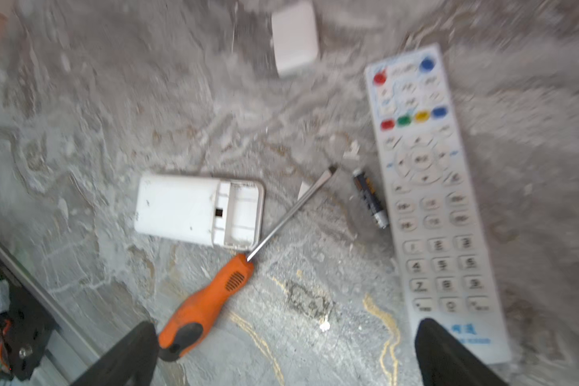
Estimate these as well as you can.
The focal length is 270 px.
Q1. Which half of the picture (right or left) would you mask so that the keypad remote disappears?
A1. right

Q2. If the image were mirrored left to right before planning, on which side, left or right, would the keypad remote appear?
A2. left

